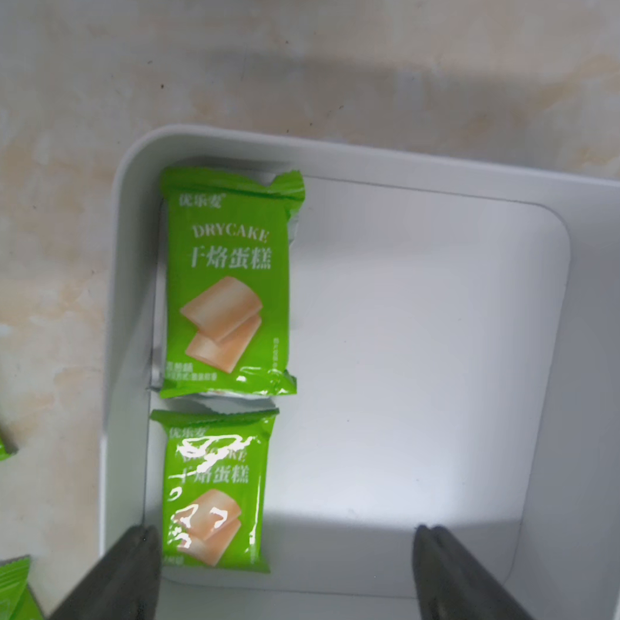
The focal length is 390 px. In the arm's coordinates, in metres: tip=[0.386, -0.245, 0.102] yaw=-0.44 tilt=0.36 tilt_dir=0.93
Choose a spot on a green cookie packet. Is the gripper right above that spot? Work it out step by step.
Green cookie packet: pixel (216, 453)
Going straight down, the gripper lands at: (258, 423)
Gap right in the image ≈ -0.017 m
Gap up in the image ≈ -0.010 m
Image right, in the arm's axes = (cos(yaw), sin(yaw)) = (cos(-0.44), sin(-0.44)) = (0.905, -0.426)
Image up, in the arm's axes = (-sin(yaw), cos(yaw)) = (0.426, 0.905)
Move = gap right × image right + gap up × image up = -0.017 × (0.905, -0.426) + (-0.010) × (0.426, 0.905) = (-0.020, -0.002) m
Goal = tip + move = (0.386, -0.245) + (-0.020, -0.002) = (0.366, -0.247) m
Length of the move = √((-0.020)² + (-0.002)²) = 0.02010 m
Lined up (within 0.02 m)? 0.02010 ≥ 0.02, so no
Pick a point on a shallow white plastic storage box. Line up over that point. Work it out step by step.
Shallow white plastic storage box: pixel (494, 289)
Going straight down, the gripper lands at: (258, 423)
Gap right in the image ≈ 0.106 m
Gap up in the image ≈ 0.048 m
Image right, in the arm's axes = (cos(yaw), sin(yaw)) = (cos(-0.44), sin(-0.44)) = (0.905, -0.426)
Image up, in the arm's axes = (-sin(yaw), cos(yaw)) = (0.426, 0.905)
Move = gap right × image right + gap up × image up = 0.106 × (0.905, -0.426) + 0.048 × (0.426, 0.905) = (0.116, -0.002) m
Goal = tip + move = (0.386, -0.245) + (0.116, -0.002) = (0.502, -0.247) m
Length of the move = √(0.116² + (-0.002)²) = 0.116 m
Lined up before the move (within 0.02 m)? 0.116 ≥ 0.02, so no
